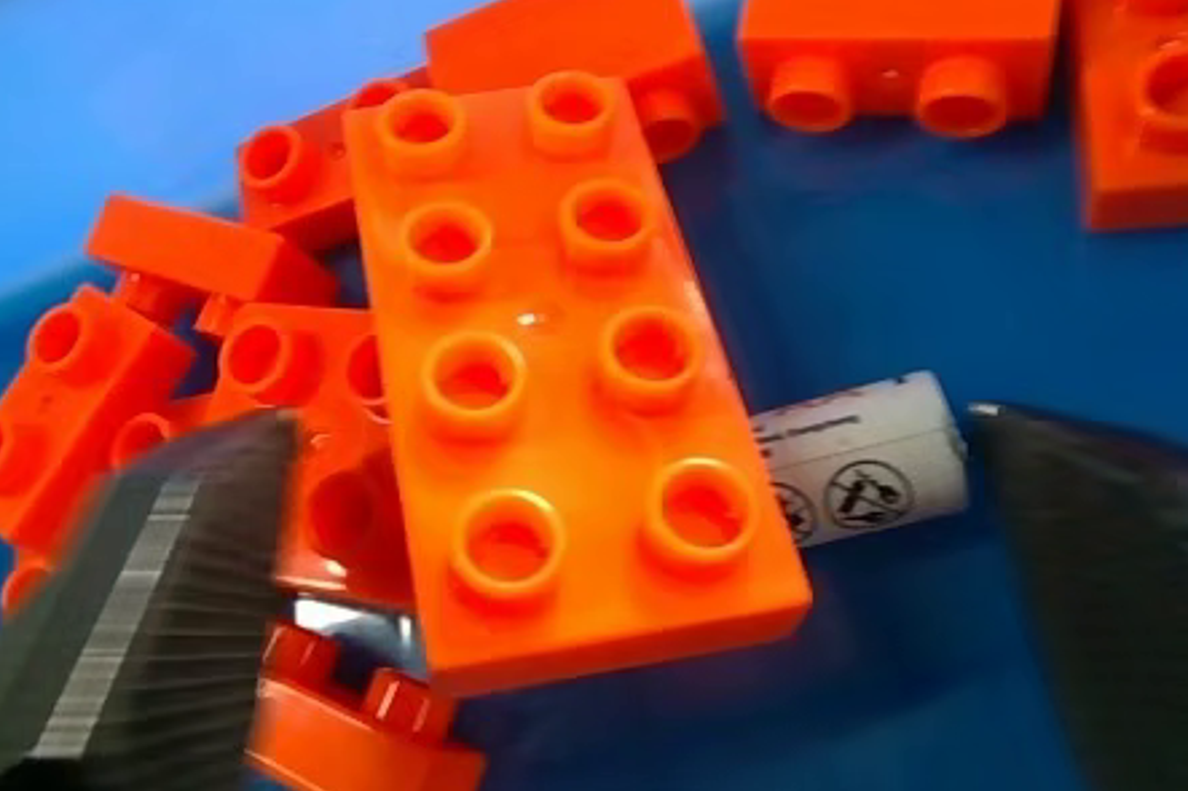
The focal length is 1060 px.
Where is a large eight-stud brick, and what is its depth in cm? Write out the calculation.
Location: (559, 382)
Edge pixels: (387, 402), (723, 348)
Size in pixels = sqrt((723 - 387)^2 + (402 - 348)^2) = 340 px
True size: about 2.9 cm
Depth = focal length * true size / size in pixels = 1060 * 2.9 / 340 = 9.0 cm
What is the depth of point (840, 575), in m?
0.104
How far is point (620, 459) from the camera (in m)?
0.086
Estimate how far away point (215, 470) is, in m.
0.086
